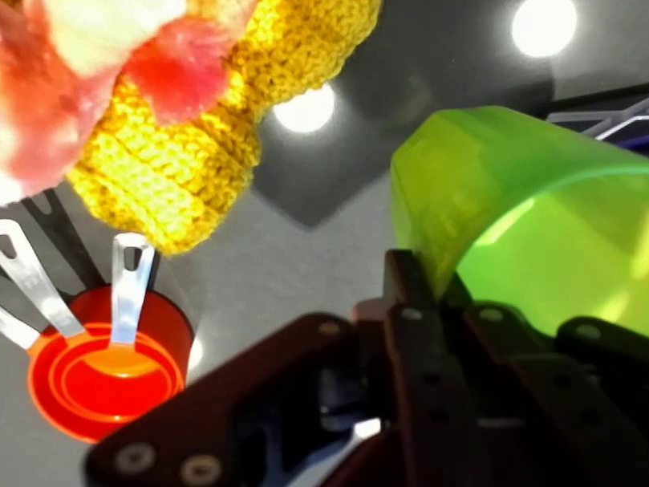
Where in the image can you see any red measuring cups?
x=114, y=375

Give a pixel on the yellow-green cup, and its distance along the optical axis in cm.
x=583, y=233, 21 cm

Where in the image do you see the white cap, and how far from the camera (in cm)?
I can't tell, because I don't see any white cap.

